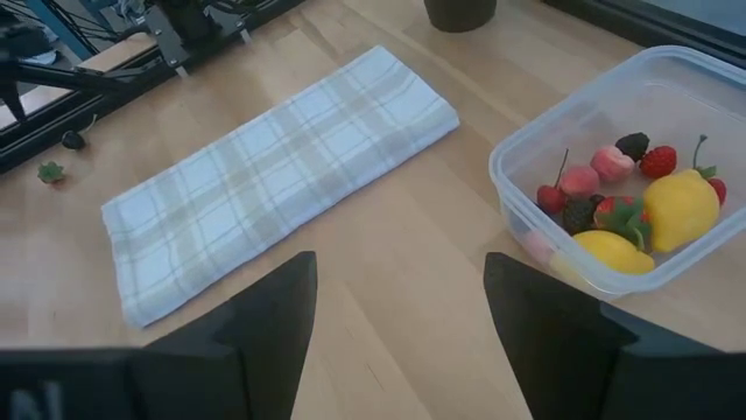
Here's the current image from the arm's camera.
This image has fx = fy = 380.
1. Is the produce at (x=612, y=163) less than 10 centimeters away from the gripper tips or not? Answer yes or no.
No.
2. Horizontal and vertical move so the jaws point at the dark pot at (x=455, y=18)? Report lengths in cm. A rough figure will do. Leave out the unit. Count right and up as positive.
(9, 11)
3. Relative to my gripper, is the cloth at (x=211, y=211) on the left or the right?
left
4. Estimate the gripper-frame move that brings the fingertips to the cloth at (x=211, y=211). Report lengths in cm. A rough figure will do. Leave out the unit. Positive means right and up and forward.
(-17, -8, 25)
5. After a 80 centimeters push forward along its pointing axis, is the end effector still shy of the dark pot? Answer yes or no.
No.
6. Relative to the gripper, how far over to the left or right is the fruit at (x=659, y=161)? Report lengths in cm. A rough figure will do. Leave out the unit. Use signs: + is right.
21
